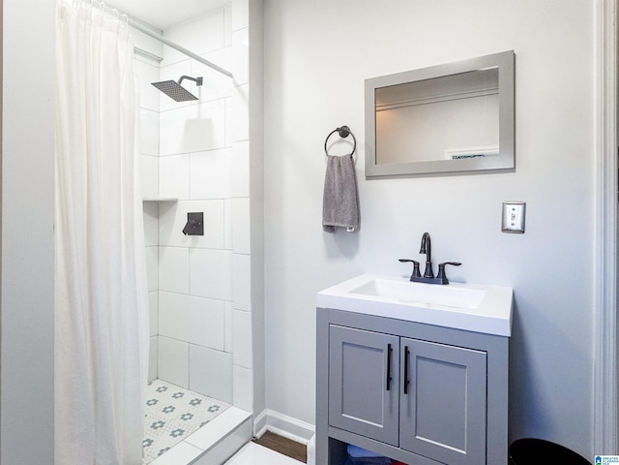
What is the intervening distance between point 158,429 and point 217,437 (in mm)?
386

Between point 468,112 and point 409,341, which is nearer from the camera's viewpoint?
point 409,341

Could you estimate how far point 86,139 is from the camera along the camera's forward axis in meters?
1.20

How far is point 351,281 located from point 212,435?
3.46 feet

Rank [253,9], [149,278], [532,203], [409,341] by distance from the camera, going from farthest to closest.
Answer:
1. [149,278]
2. [253,9]
3. [532,203]
4. [409,341]

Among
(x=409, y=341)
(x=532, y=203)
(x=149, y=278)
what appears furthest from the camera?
(x=149, y=278)

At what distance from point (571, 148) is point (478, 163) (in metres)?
0.32

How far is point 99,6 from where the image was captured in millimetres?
1271

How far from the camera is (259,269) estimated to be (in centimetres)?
189

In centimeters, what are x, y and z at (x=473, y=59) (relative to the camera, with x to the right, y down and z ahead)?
(70, -73, 137)

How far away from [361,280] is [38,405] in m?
1.19

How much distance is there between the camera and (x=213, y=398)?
2049 millimetres

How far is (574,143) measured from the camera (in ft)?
4.04

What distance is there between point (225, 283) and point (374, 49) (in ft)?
5.03

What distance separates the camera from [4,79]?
0.81 m

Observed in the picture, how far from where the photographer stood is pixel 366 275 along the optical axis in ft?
5.29

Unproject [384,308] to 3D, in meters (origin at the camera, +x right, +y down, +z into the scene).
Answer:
(0.26, 0.27, 1.14)

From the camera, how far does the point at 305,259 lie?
1.80m

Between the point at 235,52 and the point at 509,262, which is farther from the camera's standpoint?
the point at 235,52

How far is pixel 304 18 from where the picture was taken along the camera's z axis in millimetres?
1769

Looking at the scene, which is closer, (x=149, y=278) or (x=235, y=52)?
(x=235, y=52)

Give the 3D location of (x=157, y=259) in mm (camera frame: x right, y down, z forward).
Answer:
(-1078, 188, 2289)

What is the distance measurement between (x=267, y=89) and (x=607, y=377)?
2.04 meters
